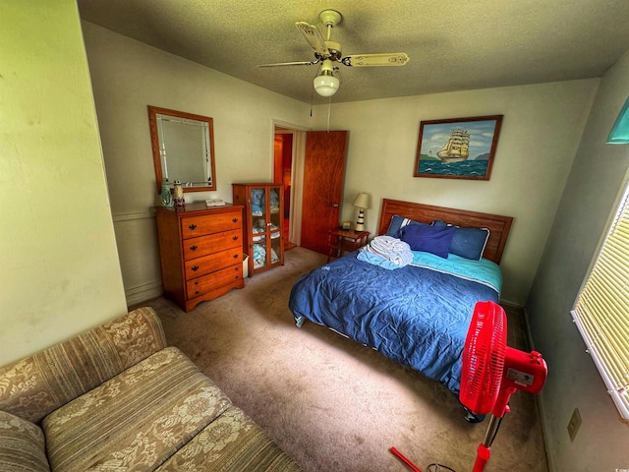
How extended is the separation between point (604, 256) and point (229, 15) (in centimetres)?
271

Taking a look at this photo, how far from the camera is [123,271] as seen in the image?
238 centimetres

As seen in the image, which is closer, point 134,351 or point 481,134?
point 134,351

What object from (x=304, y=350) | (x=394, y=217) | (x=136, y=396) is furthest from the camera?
(x=394, y=217)

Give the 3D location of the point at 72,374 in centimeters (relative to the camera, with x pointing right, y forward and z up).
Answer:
(-114, 112, -65)

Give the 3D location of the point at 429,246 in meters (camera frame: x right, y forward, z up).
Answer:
(1.35, 2.80, -0.12)

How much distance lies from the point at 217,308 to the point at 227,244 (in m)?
0.68

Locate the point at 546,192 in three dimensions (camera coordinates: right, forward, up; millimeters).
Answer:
(2422, 2502, 456)

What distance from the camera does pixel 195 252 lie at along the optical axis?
2367 mm

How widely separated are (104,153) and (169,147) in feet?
1.77

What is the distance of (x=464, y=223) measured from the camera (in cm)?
295

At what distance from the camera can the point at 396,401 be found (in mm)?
1624

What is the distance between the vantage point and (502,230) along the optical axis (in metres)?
2.74

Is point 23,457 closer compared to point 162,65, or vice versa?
point 23,457

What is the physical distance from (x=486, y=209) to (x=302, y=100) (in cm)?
297

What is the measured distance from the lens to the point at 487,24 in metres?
1.54

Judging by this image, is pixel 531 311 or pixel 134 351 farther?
pixel 531 311

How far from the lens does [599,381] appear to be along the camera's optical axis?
109cm

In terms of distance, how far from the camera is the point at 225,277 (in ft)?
8.94

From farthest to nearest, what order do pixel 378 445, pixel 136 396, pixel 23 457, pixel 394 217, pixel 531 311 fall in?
pixel 394 217, pixel 531 311, pixel 378 445, pixel 136 396, pixel 23 457

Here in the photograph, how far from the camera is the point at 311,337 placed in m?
2.19

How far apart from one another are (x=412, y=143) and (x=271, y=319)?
2.81 m

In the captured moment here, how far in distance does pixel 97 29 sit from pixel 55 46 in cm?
122
